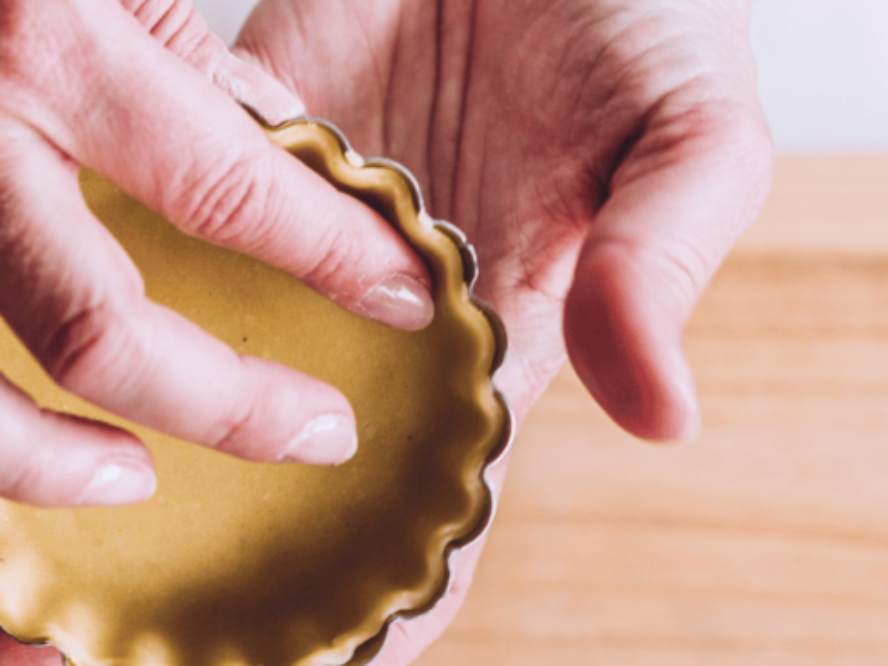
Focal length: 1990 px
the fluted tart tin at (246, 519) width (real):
9.8 cm
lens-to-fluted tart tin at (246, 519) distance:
33.8 cm
